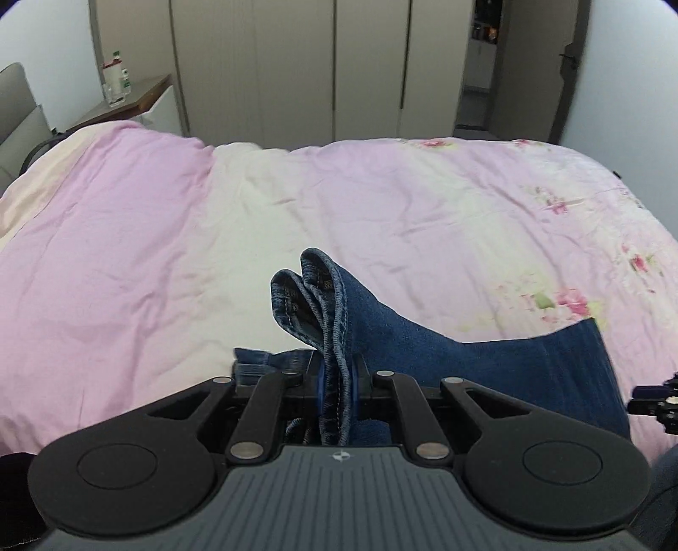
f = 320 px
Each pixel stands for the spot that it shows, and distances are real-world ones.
Quick check: how far is the spot at pixel (443,62) from the spot at pixel (438,61)?
Approx. 3.6 cm.
how far between the pink floral quilt located at (382,221) and the spot at pixel (580,309)
Approx. 40.4 cm.
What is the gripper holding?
It is holding a piece of blue denim clothing.
Give the depth of the spot at pixel (407,299) relative to the camera.
Approx. 45.3 cm.
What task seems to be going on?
A denim garment seems to be being folded or picked up on a bed.
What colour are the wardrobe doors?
Beige-grey
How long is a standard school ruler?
About 30 cm
